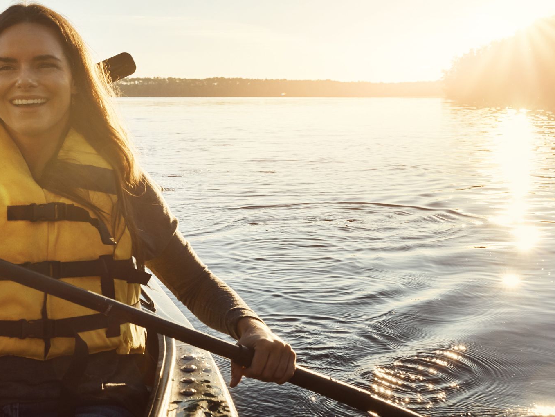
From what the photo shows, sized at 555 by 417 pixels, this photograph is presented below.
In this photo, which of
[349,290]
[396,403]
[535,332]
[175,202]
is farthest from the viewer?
[175,202]

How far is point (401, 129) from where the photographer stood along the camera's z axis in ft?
104

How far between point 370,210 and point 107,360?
26.9ft

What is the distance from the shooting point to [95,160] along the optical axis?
230cm

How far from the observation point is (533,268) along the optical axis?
6936 millimetres

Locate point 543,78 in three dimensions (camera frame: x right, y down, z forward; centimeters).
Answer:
(2329, -1141, 5889)

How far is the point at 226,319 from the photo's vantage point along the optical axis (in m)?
2.38

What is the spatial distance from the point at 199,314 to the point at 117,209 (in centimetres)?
53

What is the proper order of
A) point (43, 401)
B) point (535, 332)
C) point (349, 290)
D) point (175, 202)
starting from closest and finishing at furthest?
point (43, 401)
point (535, 332)
point (349, 290)
point (175, 202)

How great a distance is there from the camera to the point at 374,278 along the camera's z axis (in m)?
6.66

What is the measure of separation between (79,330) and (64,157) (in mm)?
609

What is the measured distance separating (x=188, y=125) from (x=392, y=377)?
3294cm

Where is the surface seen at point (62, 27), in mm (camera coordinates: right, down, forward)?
(-750, -631, 2204)

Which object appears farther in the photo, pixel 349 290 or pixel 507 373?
pixel 349 290

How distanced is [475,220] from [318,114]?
43.2 meters

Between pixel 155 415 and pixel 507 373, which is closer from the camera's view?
pixel 155 415

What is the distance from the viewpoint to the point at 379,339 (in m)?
5.08

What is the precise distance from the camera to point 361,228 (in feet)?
29.4

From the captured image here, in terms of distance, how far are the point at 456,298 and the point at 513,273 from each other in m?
1.08

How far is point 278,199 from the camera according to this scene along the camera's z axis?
11.2m

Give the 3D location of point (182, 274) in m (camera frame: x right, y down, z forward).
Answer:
(-0.36, 0.25, 2.44)

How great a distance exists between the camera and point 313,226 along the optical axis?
29.6ft

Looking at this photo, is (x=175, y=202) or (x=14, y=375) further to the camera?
(x=175, y=202)
